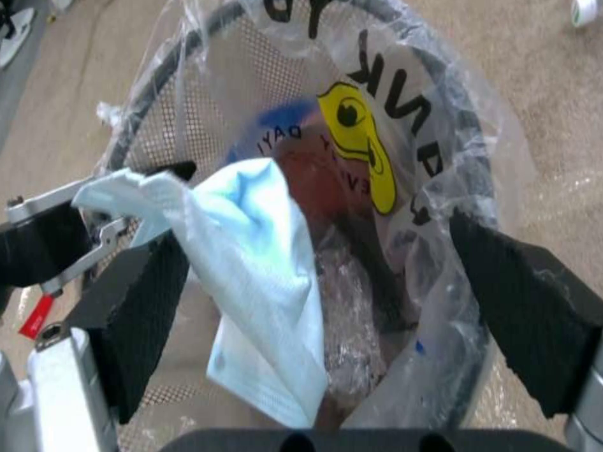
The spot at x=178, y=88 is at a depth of 24 cm.
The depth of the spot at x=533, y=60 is 45 cm.
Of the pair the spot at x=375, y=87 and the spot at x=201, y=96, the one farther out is the spot at x=201, y=96.
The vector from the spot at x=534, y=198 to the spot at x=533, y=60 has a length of 17 cm.
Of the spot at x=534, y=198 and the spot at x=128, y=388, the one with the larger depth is the spot at x=534, y=198.
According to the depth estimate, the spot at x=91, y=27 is 135 cm from the camera.
